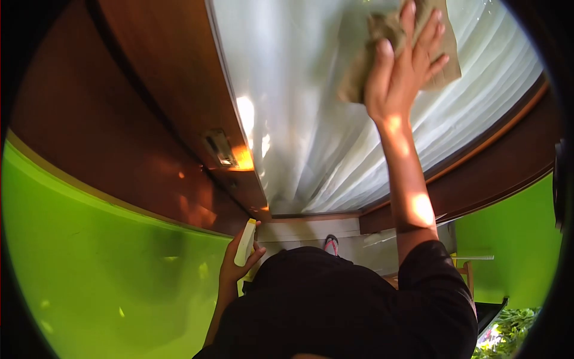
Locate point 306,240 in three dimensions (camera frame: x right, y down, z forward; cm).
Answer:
(15.8, 41.1, 135.5)

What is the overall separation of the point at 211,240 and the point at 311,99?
692 millimetres

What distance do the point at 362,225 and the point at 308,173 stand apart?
2.360ft

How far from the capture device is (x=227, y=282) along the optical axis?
0.332 metres

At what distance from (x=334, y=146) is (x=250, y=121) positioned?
27.6 cm

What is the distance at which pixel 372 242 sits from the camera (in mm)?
1222

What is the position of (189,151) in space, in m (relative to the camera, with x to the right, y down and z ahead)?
(-0.194, -0.070, 0.332)

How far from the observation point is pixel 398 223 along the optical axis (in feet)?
0.943

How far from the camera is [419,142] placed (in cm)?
36.8

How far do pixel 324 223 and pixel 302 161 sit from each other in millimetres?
878

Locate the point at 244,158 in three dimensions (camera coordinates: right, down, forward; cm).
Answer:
(-8.7, -5.8, 38.2)

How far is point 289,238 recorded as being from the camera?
134.9cm

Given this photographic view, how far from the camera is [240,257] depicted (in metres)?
0.330

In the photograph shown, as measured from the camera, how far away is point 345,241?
1312mm

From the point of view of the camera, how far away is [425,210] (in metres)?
0.242

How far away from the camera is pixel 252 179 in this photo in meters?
0.496
